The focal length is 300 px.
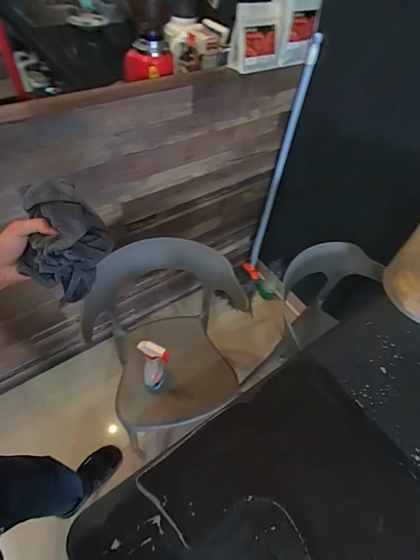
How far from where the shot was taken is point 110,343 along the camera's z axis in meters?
1.507

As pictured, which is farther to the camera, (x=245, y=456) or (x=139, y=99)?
(x=139, y=99)

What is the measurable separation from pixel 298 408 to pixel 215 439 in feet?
0.636

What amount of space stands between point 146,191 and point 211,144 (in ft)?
0.922

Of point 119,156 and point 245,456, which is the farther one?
point 119,156

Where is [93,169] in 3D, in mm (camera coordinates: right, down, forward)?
(-329, -312, 856)

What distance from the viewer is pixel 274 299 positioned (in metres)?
1.728

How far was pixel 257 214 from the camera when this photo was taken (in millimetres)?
1553

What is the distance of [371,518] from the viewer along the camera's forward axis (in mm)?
556

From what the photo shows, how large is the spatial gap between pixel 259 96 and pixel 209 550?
1223 mm

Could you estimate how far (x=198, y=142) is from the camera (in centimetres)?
103.8

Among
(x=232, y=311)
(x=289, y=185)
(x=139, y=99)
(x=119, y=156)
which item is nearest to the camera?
(x=139, y=99)

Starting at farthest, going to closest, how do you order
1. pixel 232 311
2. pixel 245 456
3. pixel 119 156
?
pixel 232 311, pixel 119 156, pixel 245 456

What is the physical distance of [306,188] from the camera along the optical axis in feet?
4.738

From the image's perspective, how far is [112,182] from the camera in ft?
3.101

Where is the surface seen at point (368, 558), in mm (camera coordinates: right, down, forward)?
(276, 484, 529)

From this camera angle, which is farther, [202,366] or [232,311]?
[232,311]

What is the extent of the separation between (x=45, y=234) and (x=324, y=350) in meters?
0.657

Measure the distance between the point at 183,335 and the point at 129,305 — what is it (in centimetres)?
46.0

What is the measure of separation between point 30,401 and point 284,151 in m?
1.687

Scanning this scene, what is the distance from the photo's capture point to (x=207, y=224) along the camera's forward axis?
4.518 ft

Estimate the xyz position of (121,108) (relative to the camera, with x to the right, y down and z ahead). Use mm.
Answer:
(-225, -437, 778)

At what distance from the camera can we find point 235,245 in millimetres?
1690
